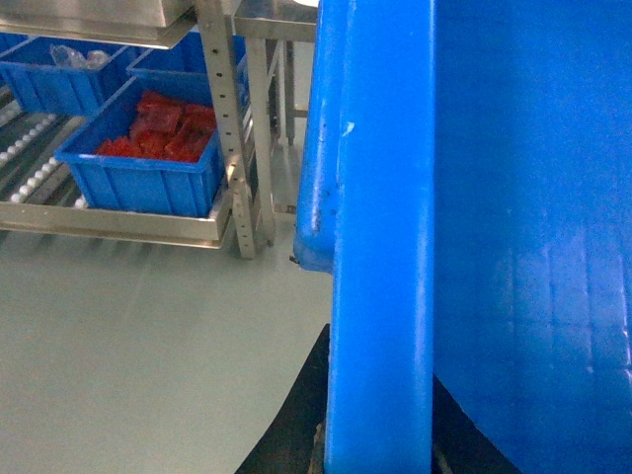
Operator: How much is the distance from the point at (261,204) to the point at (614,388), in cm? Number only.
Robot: 115.1
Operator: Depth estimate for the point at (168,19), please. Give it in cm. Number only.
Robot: 65.2
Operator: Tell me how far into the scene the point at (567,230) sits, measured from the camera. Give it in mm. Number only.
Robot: 225
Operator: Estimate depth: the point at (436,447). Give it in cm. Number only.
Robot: 6.3
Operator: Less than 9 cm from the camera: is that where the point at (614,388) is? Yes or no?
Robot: No
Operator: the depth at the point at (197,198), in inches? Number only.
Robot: 40.5
